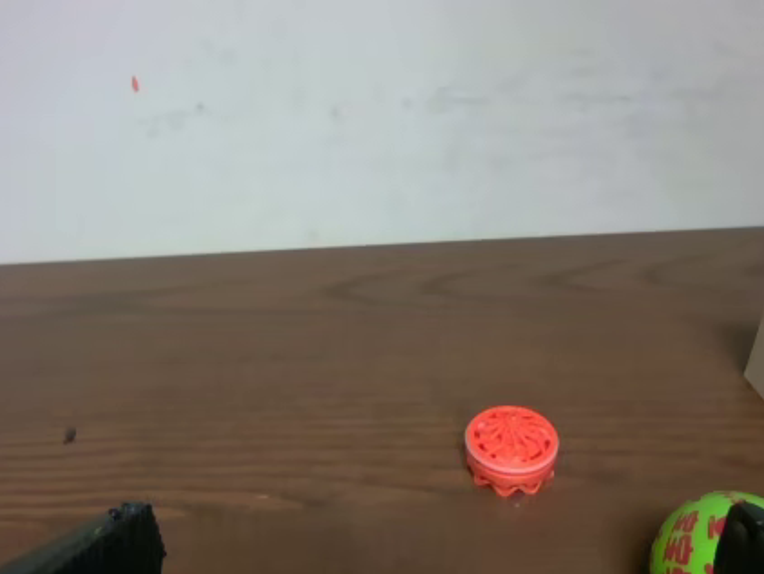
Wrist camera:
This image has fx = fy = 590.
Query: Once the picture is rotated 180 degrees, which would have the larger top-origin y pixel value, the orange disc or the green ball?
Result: the orange disc
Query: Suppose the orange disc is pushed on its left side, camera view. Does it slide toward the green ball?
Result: yes
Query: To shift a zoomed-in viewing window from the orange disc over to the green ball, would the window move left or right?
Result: right
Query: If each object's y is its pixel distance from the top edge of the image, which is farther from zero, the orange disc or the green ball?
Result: the green ball
